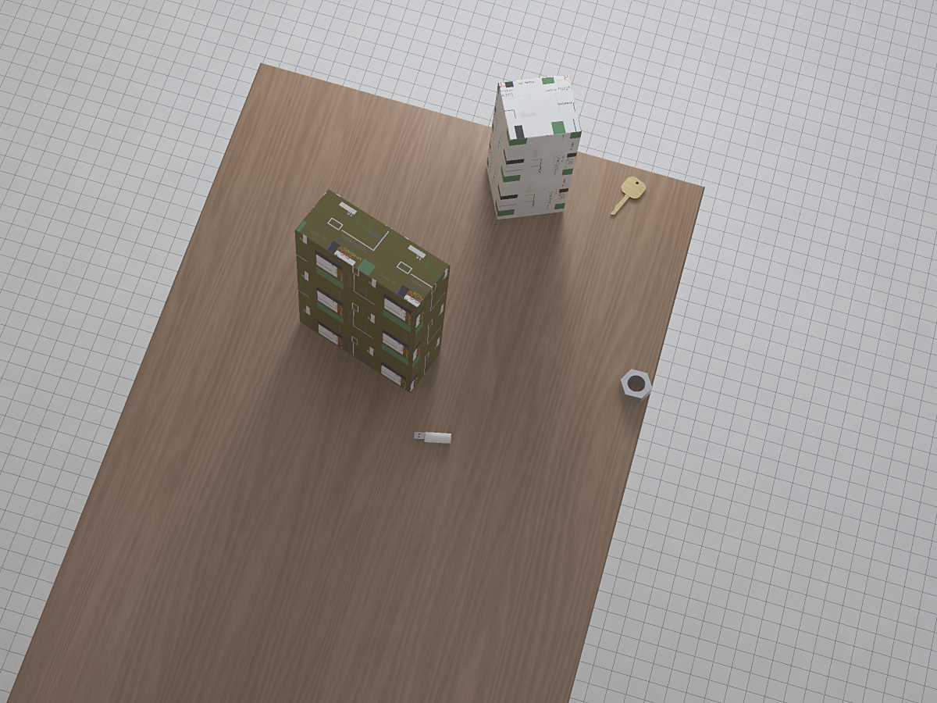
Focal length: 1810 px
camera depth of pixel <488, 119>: 9.8 feet
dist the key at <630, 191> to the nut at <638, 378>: 0.8 feet
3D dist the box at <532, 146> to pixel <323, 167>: 1.0 feet
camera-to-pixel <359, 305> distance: 6.3 feet
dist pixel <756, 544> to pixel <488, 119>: 2.7 feet
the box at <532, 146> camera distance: 6.5 feet
